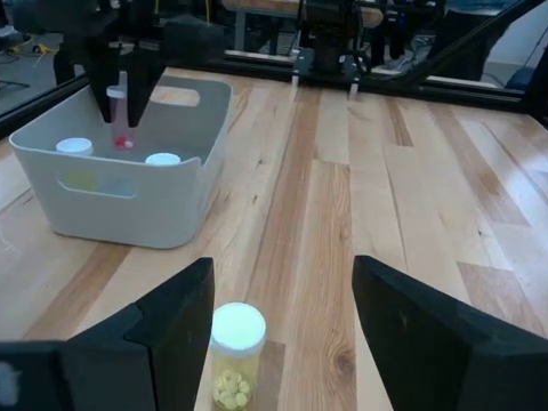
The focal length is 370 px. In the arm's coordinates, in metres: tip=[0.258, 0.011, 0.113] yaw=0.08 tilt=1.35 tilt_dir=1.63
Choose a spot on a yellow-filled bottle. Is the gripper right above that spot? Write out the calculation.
Yellow-filled bottle: at (236, 344)
Going straight down, the gripper lands: below the image
Gap right in the image ≈ -0.012 m
Gap up in the image ≈ 0.031 m
Image right, in the arm's axes = (cos(yaw), sin(yaw)) = (cos(0.08), sin(0.08)) = (0.997, 0.080)
Image up, in the arm's axes = (-sin(yaw), cos(yaw)) = (-0.080, 0.997)
Move = gap right * image right + gap up * image up = -0.012 * (0.997, 0.080) + 0.031 * (-0.080, 0.997) = (-0.014, 0.030) m
Goal = tip + move = (0.258, 0.011) + (-0.014, 0.030) = (0.244, 0.041) m
Distance to move = sqrt((-0.014)^2 + 0.030^2) = 0.033 m
Lined up (within 0.02 m)? 0.033 >= 0.02, so no
